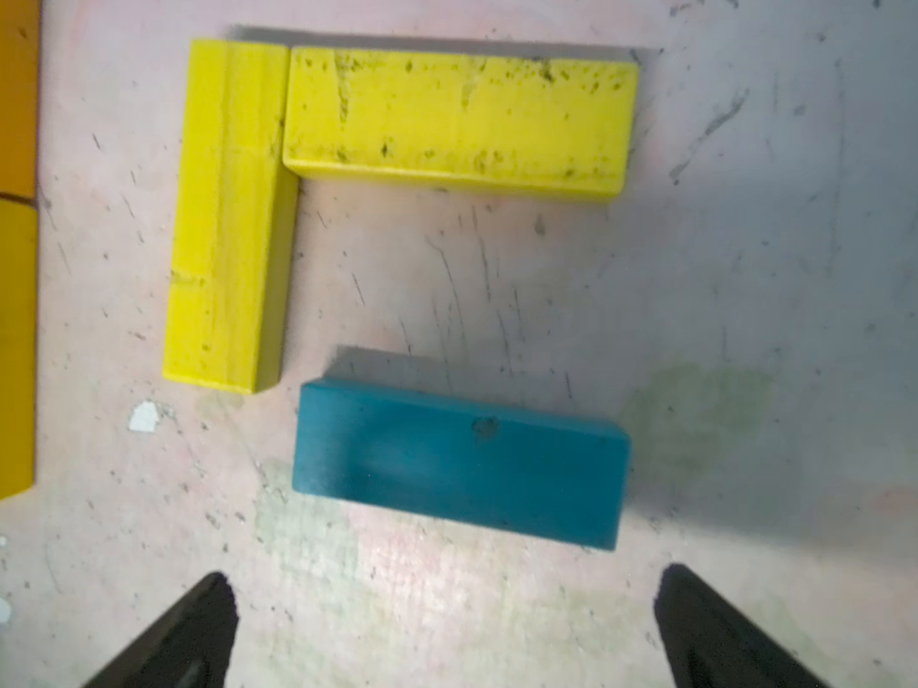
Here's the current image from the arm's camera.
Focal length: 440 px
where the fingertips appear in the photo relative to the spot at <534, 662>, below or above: above
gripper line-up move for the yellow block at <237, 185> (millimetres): 56 left / 69 up
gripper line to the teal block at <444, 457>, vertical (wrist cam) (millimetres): 8 up
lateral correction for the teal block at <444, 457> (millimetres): 2 right
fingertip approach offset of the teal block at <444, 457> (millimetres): 30
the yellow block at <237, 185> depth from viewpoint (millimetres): 122
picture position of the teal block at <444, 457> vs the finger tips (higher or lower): higher
